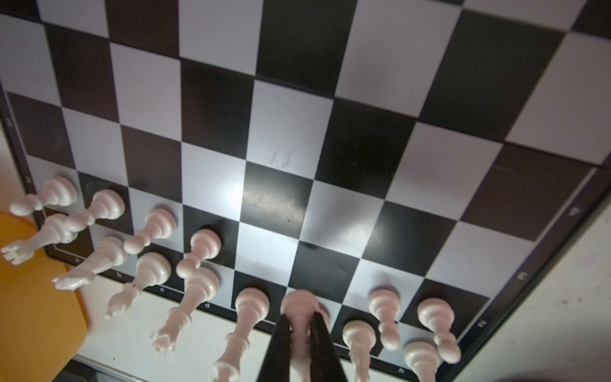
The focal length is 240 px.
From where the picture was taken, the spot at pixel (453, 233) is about 10.4 centimeters away.
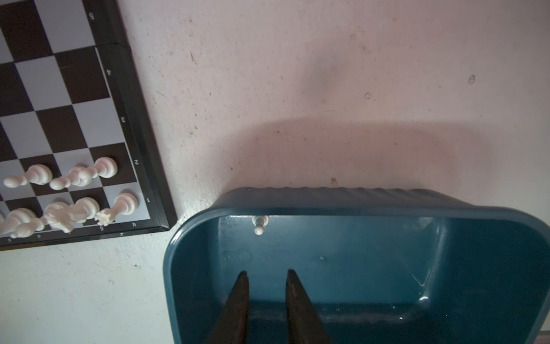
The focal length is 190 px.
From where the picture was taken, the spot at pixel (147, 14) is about 14.4 centimeters away.
